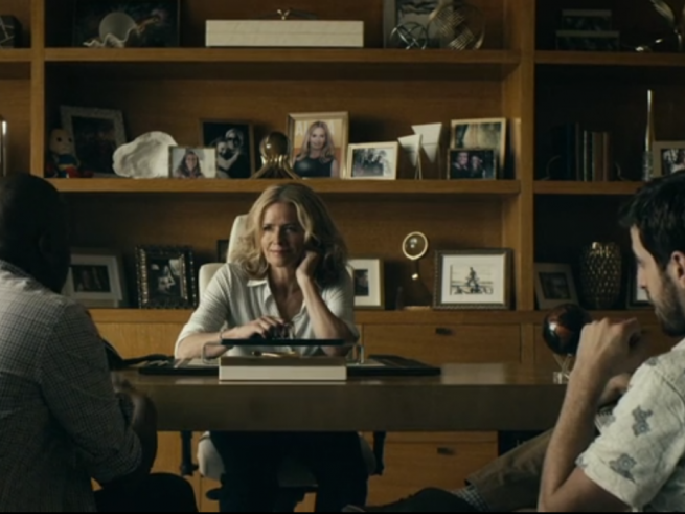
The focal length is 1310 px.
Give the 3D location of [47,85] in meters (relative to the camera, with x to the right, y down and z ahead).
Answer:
(-1.07, -0.62, 4.70)

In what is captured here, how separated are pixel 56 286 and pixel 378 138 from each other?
282 cm

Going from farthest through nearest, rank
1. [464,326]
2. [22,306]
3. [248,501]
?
[464,326] > [248,501] > [22,306]

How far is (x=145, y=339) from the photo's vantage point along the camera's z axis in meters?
4.58

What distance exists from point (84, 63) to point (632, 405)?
11.1 ft

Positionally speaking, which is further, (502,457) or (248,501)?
(248,501)

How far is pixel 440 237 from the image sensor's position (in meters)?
5.02

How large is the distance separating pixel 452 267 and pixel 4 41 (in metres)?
1.85

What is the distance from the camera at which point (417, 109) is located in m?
5.02

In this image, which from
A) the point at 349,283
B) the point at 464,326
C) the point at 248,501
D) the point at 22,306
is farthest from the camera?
the point at 464,326

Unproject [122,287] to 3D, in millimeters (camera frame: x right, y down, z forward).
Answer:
(-822, 114, 4876)

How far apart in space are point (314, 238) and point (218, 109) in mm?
1447

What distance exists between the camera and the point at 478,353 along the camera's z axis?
15.1ft

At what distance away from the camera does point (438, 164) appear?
193 inches

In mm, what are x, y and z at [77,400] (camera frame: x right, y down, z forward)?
(-421, 228, 2073)

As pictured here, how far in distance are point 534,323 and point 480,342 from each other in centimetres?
20

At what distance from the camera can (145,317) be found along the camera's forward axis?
15.0ft

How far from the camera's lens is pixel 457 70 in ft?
15.9

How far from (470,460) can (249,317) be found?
119 cm

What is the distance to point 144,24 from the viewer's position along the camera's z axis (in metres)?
4.83

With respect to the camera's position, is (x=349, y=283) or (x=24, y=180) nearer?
(x=24, y=180)

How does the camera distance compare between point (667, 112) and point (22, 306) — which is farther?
point (667, 112)

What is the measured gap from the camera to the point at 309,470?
315 cm
